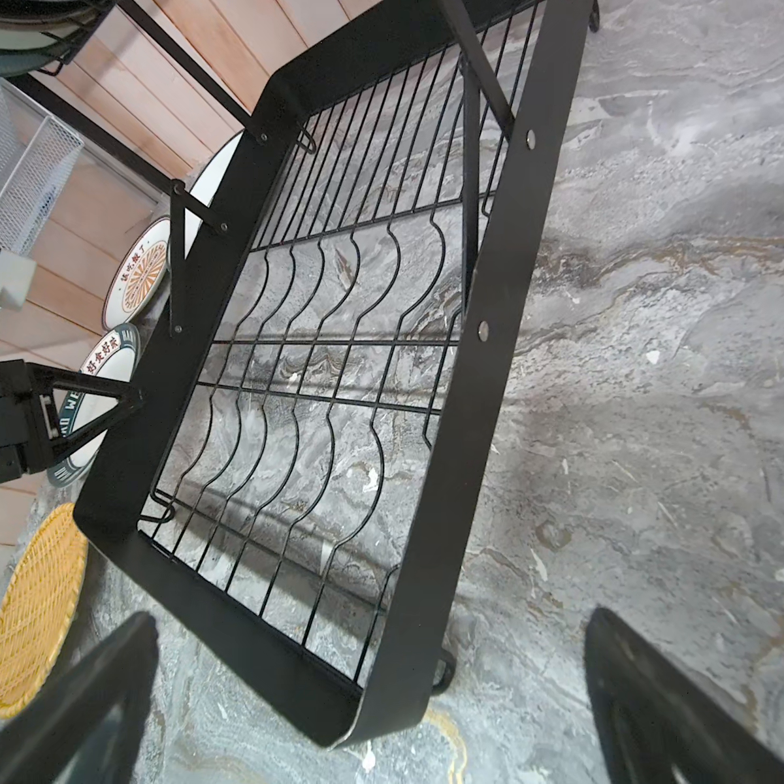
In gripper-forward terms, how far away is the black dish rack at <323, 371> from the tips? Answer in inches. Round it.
~9 in.
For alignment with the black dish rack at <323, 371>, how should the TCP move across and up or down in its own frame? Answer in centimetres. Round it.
3 cm left; 5 cm down.
